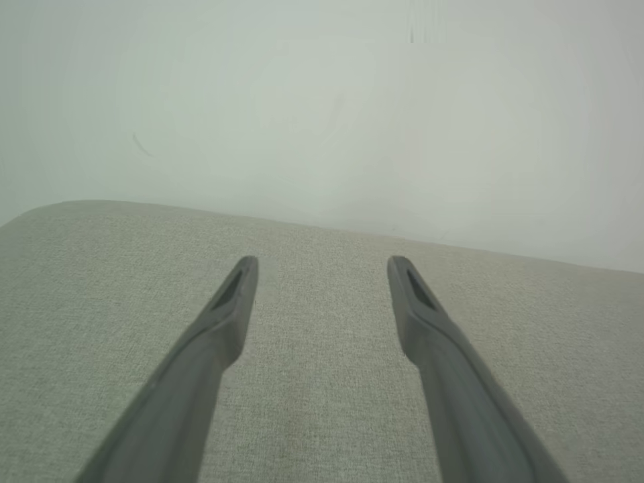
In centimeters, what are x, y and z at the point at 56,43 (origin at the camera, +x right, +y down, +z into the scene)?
(-38.1, -28.3, 43.6)

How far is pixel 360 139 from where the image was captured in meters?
0.526

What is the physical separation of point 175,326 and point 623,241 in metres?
0.827

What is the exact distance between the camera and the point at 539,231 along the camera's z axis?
632 mm

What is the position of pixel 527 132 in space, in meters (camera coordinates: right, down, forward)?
(0.337, -0.179, 0.531)

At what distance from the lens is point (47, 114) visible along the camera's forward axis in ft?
1.586

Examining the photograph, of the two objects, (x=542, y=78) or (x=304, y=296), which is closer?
(x=304, y=296)

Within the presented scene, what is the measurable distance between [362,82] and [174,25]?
274mm

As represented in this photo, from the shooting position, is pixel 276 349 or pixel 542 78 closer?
pixel 276 349

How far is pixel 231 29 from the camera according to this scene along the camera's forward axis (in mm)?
438

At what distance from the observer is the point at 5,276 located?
0.268m

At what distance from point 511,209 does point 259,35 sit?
51.9 centimetres

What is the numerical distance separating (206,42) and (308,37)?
143 mm

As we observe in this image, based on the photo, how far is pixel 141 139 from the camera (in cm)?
51.0

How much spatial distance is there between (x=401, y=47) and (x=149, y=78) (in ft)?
1.214

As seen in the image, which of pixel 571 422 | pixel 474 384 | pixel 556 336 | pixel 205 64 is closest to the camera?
pixel 474 384

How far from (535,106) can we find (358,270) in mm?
420

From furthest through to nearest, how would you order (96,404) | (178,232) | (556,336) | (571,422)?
(178,232) → (556,336) → (571,422) → (96,404)

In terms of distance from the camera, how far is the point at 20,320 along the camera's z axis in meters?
0.233

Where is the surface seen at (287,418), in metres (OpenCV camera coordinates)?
(-0.022, 0.109, 0.204)

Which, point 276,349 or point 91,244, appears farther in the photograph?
point 91,244

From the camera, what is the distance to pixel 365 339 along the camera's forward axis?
265mm

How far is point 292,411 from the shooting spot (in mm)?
207
